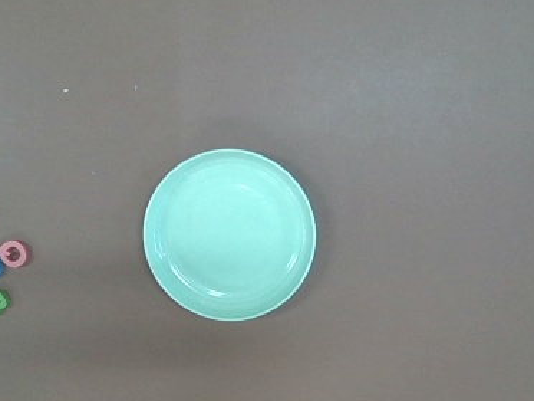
Quick one: is the mint green plate under 6 inches wide? Write 1 for yes and 0 for no.
Answer:
0
